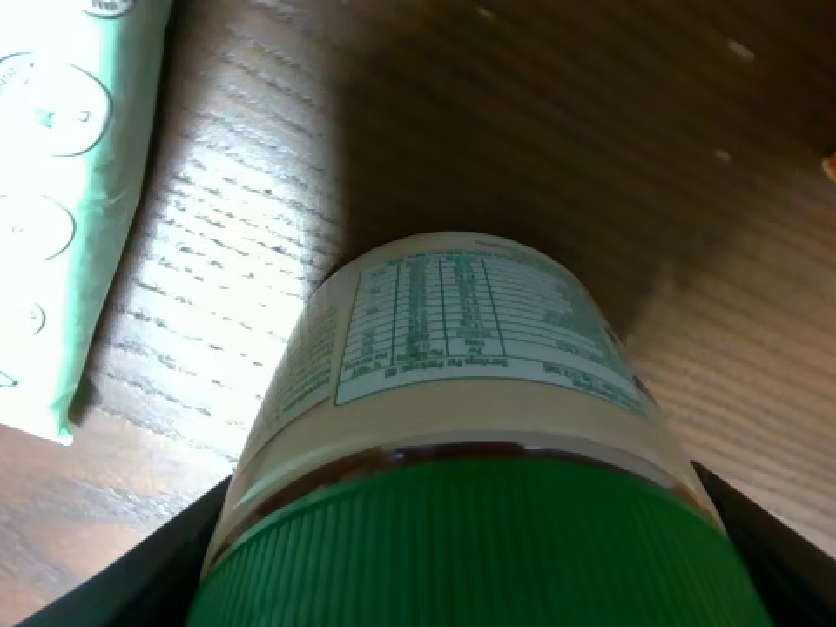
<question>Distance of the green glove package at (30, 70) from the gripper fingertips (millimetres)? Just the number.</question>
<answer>85</answer>
